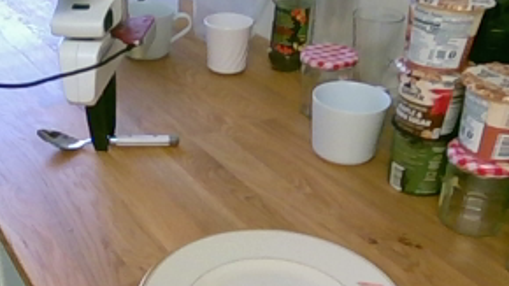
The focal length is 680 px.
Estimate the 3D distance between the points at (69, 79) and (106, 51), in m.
0.083
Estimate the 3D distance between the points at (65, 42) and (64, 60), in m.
0.021
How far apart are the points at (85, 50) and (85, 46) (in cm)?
0.4
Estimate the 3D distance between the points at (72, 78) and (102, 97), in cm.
8.1
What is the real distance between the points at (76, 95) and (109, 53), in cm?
9.2
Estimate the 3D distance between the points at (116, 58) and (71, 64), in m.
0.120
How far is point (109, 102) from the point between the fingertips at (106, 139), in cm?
5.1
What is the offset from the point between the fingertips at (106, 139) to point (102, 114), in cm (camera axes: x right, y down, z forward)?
0.1, -2.6, -6.5
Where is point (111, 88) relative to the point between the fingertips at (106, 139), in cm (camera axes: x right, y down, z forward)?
0.9, -6.8, -1.6
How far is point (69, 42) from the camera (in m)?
0.792
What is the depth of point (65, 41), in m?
0.794
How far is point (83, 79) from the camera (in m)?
0.796
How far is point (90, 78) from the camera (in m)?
0.793
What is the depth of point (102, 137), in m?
0.907
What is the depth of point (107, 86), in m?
0.930
